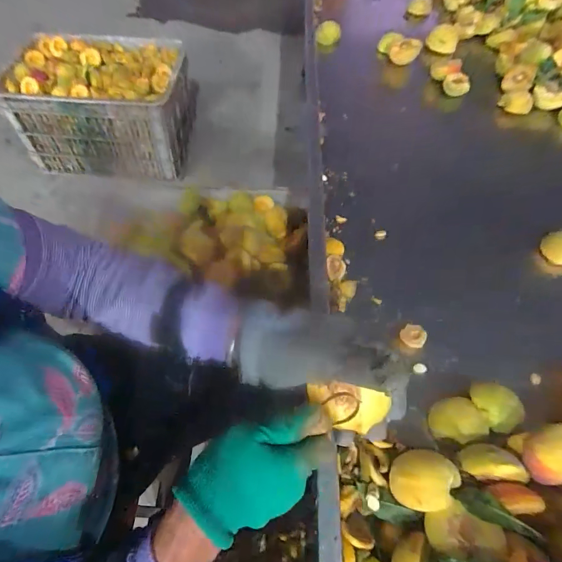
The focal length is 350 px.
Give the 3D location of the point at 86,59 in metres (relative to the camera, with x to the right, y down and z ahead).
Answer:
(-0.596, -0.658, 1.058)

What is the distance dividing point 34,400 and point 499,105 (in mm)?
933

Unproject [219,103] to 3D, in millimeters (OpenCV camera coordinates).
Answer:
(-269, -714, 1488)

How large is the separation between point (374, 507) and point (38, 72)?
1.366 metres

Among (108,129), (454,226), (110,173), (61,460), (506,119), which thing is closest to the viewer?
(61,460)

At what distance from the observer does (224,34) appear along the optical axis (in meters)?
1.726

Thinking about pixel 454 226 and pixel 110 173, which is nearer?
pixel 454 226

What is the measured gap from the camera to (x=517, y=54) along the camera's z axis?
86.2 centimetres

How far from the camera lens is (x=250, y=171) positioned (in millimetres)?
1603

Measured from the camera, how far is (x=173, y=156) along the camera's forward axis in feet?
3.621

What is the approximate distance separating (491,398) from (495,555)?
151 mm

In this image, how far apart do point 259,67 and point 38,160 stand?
1078mm

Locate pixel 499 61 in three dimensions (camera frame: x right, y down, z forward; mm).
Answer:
(461, -467, 874)

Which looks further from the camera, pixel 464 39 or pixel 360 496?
pixel 464 39

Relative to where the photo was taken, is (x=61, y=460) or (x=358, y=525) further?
(x=358, y=525)

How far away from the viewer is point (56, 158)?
107.8cm

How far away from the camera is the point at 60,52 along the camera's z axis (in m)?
1.054

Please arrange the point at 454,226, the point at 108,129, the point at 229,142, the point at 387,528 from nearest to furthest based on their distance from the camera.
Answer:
the point at 387,528 → the point at 454,226 → the point at 108,129 → the point at 229,142

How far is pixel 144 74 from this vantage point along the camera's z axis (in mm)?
1060

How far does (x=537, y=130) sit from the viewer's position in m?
0.789

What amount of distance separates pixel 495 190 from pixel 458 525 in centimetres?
75.9

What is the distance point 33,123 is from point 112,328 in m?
0.978

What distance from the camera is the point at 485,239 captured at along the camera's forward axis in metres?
0.875
